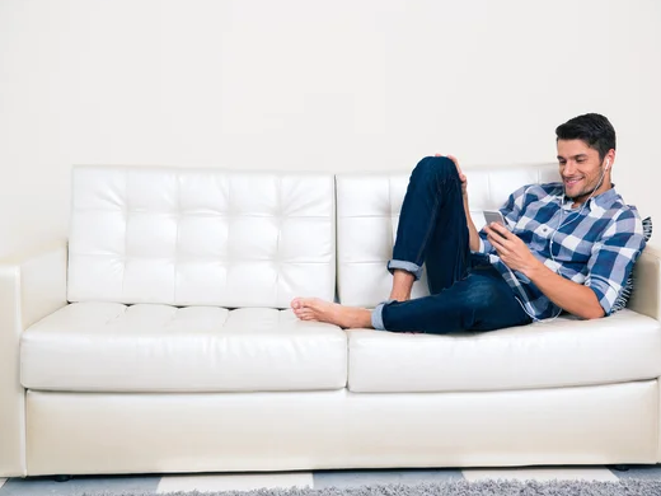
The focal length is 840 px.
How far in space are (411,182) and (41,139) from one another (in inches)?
64.2

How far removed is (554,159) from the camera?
3.57 meters

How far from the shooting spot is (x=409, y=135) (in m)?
3.56

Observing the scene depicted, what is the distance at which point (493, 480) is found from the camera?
2.39 metres

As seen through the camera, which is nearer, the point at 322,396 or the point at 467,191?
the point at 322,396

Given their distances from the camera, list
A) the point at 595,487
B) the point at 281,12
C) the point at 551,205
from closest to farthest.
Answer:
the point at 595,487 → the point at 551,205 → the point at 281,12

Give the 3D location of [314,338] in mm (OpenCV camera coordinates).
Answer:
(-46, 261, 2408)

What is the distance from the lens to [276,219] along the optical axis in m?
3.01

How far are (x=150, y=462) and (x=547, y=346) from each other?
1.19m

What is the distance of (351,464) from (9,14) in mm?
2280

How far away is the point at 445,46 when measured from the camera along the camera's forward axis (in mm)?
3535

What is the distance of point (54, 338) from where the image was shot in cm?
237

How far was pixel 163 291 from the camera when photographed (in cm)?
292

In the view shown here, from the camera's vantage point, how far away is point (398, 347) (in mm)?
2397

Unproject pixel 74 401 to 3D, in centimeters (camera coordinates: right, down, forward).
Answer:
(-72, 43, 238)

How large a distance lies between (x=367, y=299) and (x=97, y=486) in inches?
43.3

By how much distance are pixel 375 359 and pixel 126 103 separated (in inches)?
67.4

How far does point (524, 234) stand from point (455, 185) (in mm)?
345

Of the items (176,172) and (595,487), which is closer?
(595,487)

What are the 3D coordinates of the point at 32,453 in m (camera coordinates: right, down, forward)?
(-0.85, 0.58, 2.39)

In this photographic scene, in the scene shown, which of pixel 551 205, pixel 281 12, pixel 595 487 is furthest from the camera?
pixel 281 12

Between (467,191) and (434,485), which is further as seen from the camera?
(467,191)

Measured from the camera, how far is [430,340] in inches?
95.1
